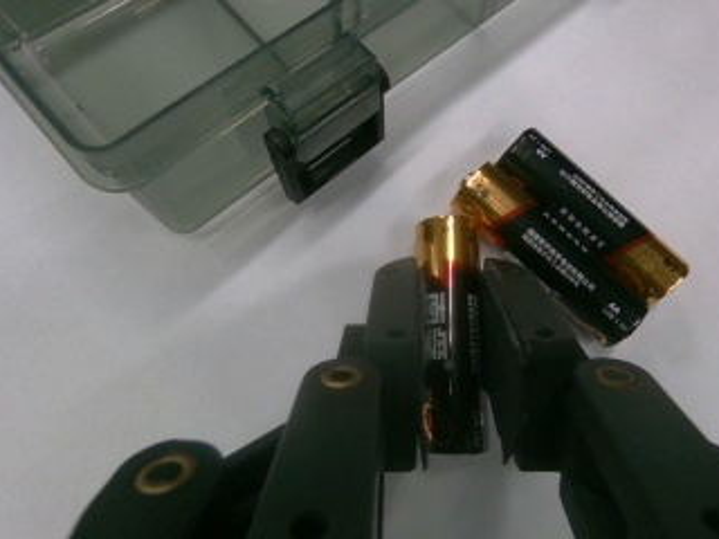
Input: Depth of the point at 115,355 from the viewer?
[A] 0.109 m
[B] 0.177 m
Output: [A]
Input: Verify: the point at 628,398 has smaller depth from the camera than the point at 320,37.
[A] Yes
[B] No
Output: [A]
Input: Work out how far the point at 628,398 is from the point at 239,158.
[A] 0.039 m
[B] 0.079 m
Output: [B]
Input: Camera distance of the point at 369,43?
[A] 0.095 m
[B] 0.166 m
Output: [A]
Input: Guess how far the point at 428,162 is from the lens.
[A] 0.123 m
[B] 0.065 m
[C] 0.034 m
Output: [A]
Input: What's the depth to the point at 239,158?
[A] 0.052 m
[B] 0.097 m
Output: [B]
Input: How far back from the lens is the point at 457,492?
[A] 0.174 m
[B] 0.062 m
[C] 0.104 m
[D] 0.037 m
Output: [C]
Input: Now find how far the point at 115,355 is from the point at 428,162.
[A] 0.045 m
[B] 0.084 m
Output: [B]
